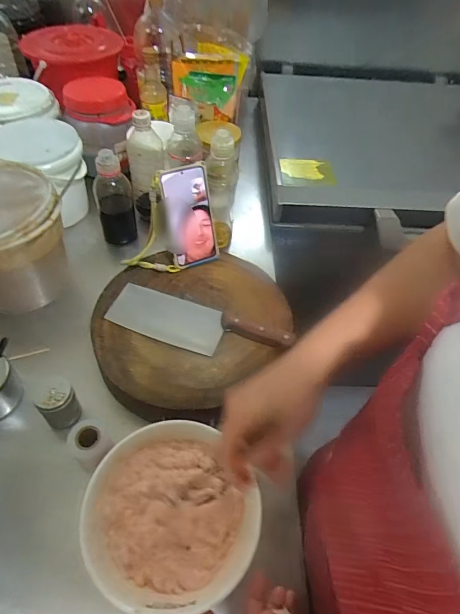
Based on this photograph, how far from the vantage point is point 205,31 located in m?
0.957

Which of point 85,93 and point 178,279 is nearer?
point 178,279

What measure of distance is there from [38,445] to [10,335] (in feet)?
0.697

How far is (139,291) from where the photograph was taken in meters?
0.630

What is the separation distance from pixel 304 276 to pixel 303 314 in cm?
10.3

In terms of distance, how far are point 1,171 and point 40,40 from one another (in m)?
0.524

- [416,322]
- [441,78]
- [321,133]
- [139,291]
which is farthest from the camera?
[321,133]

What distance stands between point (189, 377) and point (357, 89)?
1.160 meters

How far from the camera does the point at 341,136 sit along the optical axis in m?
1.444

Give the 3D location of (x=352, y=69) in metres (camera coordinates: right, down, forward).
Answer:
(0.452, -0.875, 1.438)

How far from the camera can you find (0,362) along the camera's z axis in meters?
0.551

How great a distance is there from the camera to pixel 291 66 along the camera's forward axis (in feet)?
4.401

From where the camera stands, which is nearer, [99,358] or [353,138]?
[99,358]

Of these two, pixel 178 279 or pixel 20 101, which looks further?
pixel 20 101

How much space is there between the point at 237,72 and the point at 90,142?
39.7 centimetres

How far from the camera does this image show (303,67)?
1382mm

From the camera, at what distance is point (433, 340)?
0.781 ft

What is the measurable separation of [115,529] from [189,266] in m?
0.403

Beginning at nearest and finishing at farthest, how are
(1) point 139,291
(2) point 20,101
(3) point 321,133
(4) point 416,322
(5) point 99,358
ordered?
(4) point 416,322 < (5) point 99,358 < (1) point 139,291 < (2) point 20,101 < (3) point 321,133

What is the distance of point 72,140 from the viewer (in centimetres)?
79.8

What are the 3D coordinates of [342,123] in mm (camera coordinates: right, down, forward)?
(402, -654, 1389)

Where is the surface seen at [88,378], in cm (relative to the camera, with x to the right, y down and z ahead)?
(-22.1, 11.2, 60.7)

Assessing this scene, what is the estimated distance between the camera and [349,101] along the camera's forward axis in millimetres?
1302
